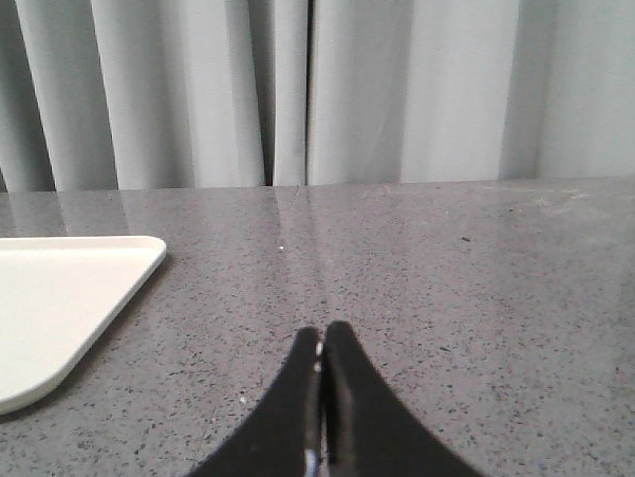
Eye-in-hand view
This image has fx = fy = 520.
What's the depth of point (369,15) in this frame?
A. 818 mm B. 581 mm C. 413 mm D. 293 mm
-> B.
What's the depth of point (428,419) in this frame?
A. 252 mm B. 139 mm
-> A.
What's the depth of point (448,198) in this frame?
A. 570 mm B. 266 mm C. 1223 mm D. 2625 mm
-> A.
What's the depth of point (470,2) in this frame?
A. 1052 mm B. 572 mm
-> B.
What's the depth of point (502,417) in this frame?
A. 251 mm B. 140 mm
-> A.
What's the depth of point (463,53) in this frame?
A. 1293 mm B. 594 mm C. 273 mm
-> B.
